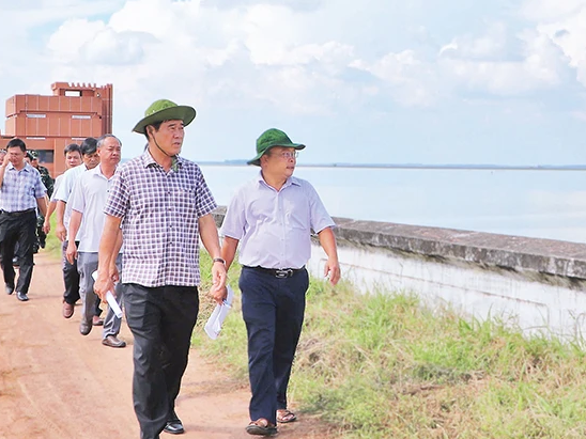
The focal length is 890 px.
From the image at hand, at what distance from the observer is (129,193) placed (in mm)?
5100

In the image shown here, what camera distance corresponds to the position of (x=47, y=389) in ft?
21.7

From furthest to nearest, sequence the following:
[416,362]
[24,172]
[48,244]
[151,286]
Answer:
[48,244] > [24,172] > [416,362] > [151,286]

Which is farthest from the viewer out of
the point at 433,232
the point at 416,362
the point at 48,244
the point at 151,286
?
the point at 48,244

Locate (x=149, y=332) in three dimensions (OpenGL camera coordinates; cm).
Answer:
(-81, -64, -509)

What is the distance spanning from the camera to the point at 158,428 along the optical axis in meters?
5.09

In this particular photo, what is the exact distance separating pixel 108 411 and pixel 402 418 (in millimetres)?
2034

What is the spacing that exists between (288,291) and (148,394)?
1058mm

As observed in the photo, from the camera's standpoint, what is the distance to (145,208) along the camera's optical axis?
16.6 ft

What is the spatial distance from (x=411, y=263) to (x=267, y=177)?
7.27ft

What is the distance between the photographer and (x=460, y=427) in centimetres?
501

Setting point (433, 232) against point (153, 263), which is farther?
point (433, 232)

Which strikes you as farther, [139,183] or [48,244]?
[48,244]

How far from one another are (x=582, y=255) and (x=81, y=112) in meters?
23.1

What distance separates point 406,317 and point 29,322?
14.2ft

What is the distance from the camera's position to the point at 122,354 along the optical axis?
7786 mm

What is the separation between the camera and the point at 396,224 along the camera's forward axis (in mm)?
8242

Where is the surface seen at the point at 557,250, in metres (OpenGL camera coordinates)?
(1.84, -0.22, -6.12)

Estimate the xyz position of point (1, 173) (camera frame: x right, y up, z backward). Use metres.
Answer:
(-3.52, 0.56, -10.94)

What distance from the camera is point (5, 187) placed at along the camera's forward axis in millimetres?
10422

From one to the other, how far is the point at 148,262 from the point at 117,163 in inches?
123

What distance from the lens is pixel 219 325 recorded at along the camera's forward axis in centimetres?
539
